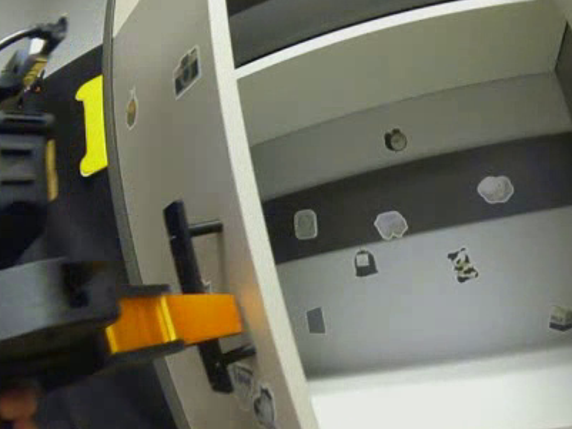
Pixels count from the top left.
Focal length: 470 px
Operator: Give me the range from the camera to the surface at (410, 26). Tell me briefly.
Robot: Roughly 0.432 meters from the viewpoint.
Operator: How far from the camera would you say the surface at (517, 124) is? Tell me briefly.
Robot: 0.584 meters from the camera.
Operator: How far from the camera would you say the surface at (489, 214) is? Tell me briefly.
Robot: About 0.594 meters.
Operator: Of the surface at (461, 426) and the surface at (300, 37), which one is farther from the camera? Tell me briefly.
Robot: The surface at (300, 37), I'd say.
